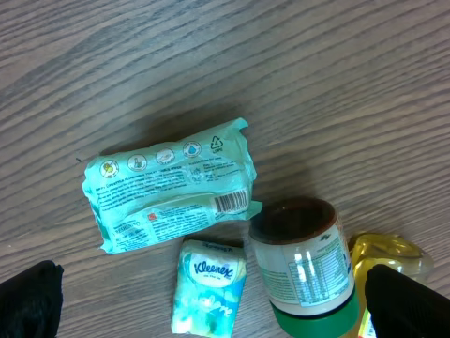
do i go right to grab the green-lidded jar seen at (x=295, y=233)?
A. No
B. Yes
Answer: B
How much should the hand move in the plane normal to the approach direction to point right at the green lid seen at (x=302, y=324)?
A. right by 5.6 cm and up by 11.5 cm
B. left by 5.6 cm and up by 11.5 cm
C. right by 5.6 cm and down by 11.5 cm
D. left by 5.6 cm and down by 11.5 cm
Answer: C
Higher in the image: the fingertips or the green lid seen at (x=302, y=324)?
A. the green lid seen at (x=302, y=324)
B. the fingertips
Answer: B
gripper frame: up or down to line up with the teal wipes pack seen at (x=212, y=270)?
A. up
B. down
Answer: B
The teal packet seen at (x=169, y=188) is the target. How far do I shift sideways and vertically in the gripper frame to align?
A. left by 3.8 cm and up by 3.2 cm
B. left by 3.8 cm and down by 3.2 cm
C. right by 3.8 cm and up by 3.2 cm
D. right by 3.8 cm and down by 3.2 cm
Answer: B
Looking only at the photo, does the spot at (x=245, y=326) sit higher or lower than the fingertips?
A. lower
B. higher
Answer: A
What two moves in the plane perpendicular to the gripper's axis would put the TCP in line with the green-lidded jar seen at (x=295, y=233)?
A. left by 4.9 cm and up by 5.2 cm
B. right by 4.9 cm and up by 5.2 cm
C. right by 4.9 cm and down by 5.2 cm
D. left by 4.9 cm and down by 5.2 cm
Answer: C
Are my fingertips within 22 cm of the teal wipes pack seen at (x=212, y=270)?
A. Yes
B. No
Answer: A
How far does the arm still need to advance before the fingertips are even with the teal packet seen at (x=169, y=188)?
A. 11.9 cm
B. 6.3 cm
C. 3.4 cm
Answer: A
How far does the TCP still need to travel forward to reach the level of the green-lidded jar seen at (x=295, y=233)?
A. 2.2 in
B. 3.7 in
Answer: B
